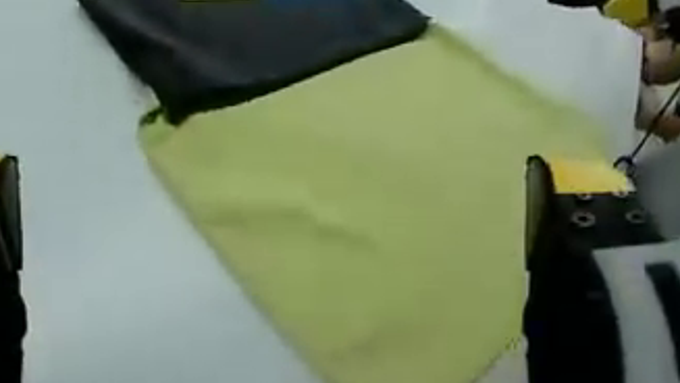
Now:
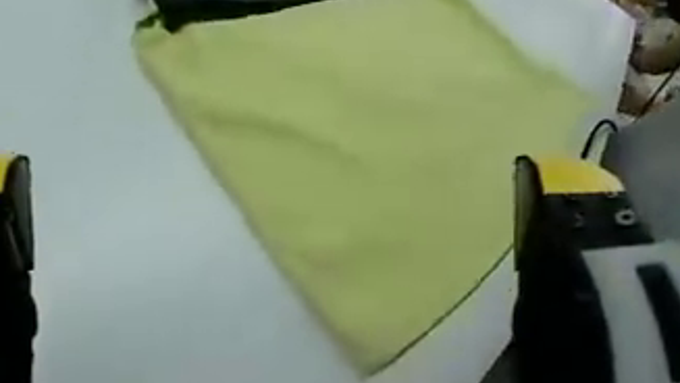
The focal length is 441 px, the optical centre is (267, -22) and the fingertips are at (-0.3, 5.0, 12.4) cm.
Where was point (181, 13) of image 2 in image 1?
[185, 105]
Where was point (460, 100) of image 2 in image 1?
[475, 160]
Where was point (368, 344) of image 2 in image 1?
out of view
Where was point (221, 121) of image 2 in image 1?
[234, 220]
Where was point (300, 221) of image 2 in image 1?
[319, 315]
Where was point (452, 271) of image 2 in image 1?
[473, 340]
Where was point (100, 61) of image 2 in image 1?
[102, 151]
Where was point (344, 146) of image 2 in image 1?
[358, 230]
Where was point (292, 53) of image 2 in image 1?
[300, 132]
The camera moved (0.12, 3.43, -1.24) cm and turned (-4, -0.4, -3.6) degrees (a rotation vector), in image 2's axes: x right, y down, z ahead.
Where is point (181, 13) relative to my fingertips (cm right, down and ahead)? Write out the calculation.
Same point in image 1: (185, 105)
Lens distortion: small
With the camera's turn undone = (185, 105) rotated by (4, 0.4, 3.6) degrees = (183, 67)
Shift in y = 67 − 13 = 54 px
Pixels from centre = 67 − (-22) = 89 px
Depth = (focal length × move down − pixels from centre × move ahead) ÷ shift = (441 × 3.43 − 89 × (-1.24)) ÷ 54 = (1512.63 − (-110.36)) ÷ 54 = 1622.99 ÷ 54 = 30.1 cm
Right of the camera = (x − centre x) × depth ÷ focal length = (181 − 267) × 30.1 ÷ 441 = -5.9 cm
Down from the camera = (y − centre y) × depth ÷ focal length = (13 − (-22)) × 30.1 ÷ 441 = 2.4 cm
Offset = (right, down, depth) − fingertips = (-5.9, 2.4, 30.1) − (-0.3, 5.0, 12.4) = (-5.6, -2.6, 17.7) cm
Is that point where the fingertips would close? no
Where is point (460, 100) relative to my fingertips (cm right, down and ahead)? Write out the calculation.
Same point in image 1: (475, 160)
Lens distortion: too large to triangulate
Estimated depth ≈ 30.0 cm
Right of the camera ≈ 14.6 cm
Down from the camera ≈ 9.2 cm
Offset = (right, down, depth) − fingertips = (14.6, 9.2, 30.0) − (-0.3, 5.0, 12.4) = (14.9, 4.2, 17.6) cm
Is that point where the fingertips would close? no
